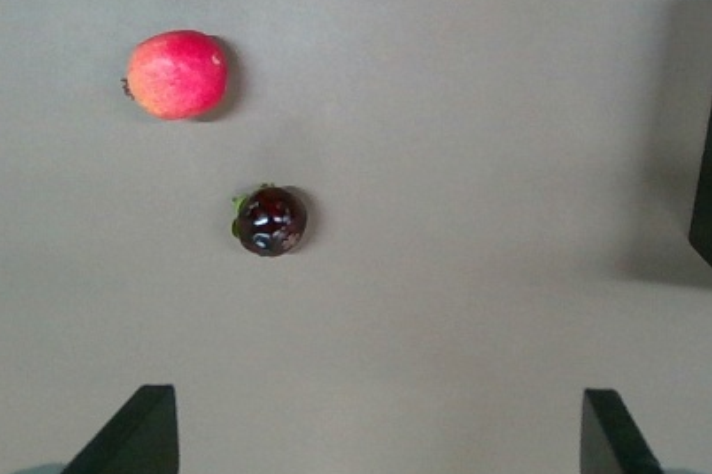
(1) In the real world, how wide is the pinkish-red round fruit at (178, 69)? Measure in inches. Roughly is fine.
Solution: 3 in.
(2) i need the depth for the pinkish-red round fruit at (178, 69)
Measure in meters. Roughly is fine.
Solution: 0.55 m.
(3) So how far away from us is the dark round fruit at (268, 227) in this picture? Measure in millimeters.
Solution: 577 mm.
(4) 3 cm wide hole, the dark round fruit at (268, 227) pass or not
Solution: No.
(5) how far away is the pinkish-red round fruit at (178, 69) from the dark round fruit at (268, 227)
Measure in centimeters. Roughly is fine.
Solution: 15 cm.
